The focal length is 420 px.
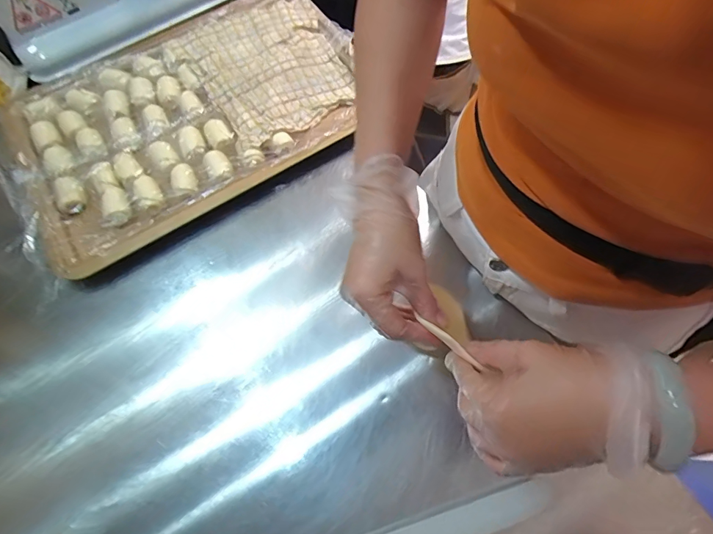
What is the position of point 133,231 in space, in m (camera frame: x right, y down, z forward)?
(-0.272, -0.044, 0.510)

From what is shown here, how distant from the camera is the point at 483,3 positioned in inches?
8.63

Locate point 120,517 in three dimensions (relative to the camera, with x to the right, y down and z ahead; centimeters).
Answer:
(-70.4, 74.7, 128.9)

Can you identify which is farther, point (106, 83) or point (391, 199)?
point (106, 83)

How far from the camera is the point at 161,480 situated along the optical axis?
1.380 metres

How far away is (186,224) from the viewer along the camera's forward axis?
1.658 feet

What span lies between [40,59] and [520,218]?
76.5 centimetres

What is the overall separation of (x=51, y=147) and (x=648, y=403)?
704 millimetres

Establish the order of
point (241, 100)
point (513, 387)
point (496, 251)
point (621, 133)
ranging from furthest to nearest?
point (241, 100)
point (496, 251)
point (513, 387)
point (621, 133)

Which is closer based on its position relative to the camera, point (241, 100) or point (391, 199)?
point (391, 199)

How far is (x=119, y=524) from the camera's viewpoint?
1284 mm

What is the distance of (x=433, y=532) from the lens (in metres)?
0.385

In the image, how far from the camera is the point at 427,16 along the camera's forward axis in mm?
344

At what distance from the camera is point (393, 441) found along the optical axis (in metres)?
0.418

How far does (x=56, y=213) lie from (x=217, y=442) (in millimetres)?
1126

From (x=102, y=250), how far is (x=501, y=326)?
48.7 cm

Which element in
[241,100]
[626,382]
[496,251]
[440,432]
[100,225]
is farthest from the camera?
[241,100]

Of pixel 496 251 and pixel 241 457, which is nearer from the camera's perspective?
pixel 496 251

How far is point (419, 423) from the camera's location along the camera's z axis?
0.422 m

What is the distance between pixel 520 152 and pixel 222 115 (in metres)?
0.424

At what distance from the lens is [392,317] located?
302mm

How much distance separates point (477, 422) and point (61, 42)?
32.09 inches

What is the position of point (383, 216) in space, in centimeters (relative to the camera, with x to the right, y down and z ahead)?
(2.0, -3.8, 30.6)
